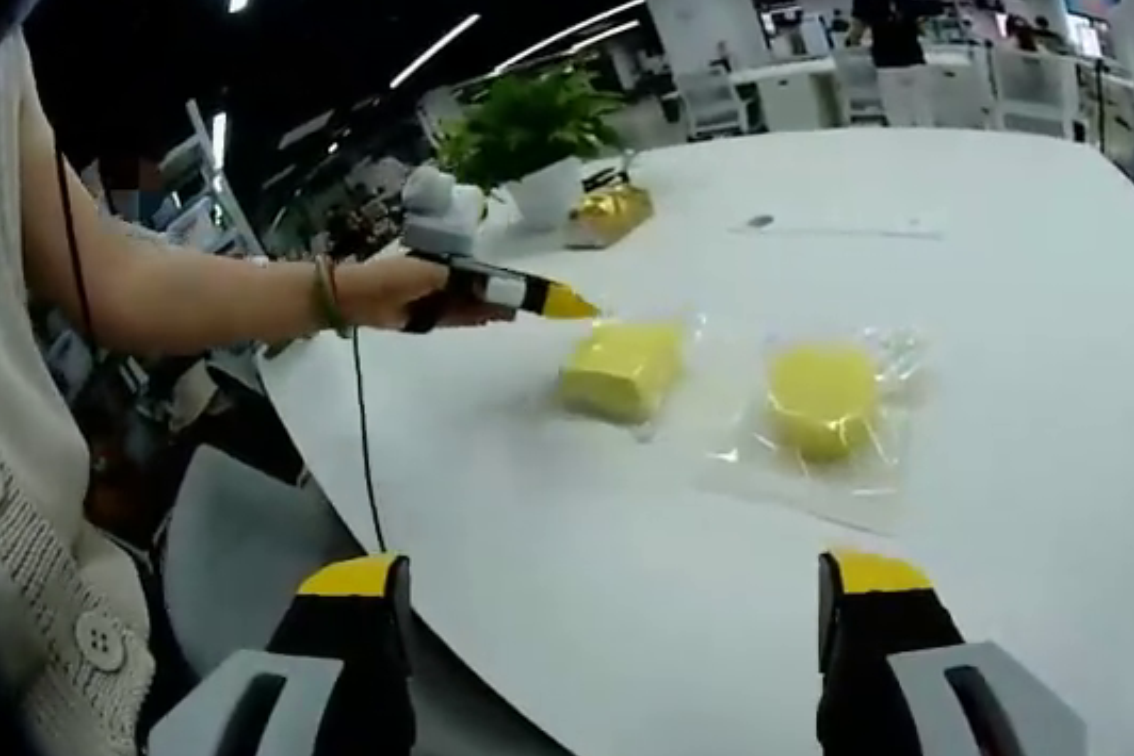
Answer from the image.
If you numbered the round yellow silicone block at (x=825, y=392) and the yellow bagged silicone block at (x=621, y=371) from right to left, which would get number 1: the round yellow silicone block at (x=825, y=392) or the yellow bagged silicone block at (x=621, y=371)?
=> the round yellow silicone block
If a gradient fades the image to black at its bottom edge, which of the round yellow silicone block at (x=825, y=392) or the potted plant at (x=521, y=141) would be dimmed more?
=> the round yellow silicone block
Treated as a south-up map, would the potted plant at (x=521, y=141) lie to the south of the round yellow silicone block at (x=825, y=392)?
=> yes
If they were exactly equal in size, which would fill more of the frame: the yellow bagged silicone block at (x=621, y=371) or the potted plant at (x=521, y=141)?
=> the yellow bagged silicone block
